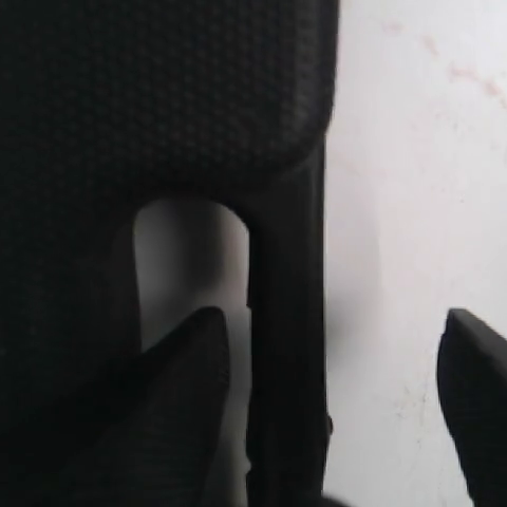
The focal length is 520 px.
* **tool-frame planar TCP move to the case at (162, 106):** Left 0.03 m and up 0.06 m
